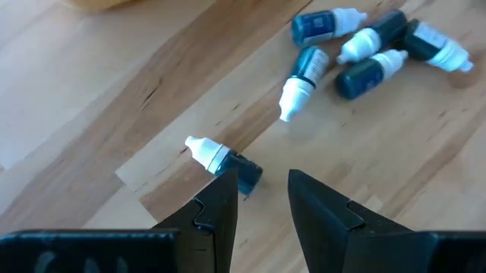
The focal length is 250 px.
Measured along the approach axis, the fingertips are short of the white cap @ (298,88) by two inches.
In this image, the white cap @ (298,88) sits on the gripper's right.
